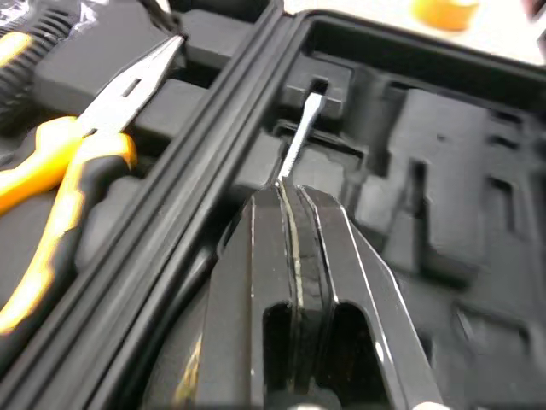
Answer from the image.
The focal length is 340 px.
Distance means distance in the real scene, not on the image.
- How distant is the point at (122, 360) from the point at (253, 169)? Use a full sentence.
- The distance of the point at (253, 169) from the point at (122, 360) is about 7.7 cm.
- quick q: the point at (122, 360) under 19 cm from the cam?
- yes
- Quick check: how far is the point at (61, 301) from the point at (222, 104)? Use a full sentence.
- The segment joining the point at (61, 301) and the point at (222, 104) has a length of 9.2 cm.
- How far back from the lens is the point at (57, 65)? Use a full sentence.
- Relative to the camera, the point at (57, 65) sits at a depth of 14.8 cm.
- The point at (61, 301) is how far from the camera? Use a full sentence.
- The distance from the camera to the point at (61, 301) is 9.3 cm.
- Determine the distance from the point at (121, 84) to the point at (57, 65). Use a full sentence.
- The Euclidean distance from the point at (121, 84) to the point at (57, 65) measures 3.3 cm.
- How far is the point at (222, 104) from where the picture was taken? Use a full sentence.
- From the viewpoint of this photo, the point at (222, 104) is 14.1 cm away.
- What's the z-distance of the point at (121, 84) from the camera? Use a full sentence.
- Measured from the camera, the point at (121, 84) is 14.4 cm away.
